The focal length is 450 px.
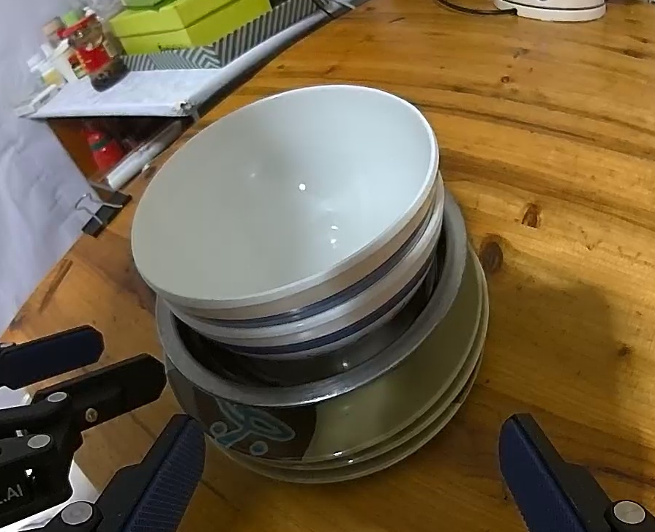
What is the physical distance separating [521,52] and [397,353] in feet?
1.191

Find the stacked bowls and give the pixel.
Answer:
[285, 212]

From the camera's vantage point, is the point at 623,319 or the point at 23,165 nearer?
the point at 623,319

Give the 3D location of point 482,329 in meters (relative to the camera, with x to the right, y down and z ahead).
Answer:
(0.062, 0.025, 0.170)

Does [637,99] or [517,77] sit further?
[517,77]

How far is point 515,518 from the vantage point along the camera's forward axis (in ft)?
0.465

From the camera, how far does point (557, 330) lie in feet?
0.618

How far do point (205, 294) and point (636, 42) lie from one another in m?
0.482

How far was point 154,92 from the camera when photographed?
55.7cm

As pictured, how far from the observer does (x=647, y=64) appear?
31.5 cm

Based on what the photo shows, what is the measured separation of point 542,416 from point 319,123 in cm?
15.5

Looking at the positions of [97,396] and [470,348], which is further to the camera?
[470,348]

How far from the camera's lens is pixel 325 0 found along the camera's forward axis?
0.604 m

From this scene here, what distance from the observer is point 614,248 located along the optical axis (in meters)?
0.206

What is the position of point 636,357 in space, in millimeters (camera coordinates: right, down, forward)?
(139, 39, 166)

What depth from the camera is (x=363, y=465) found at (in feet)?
0.518

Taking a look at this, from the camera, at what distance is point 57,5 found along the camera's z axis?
0.822 meters

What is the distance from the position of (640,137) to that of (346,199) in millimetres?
232
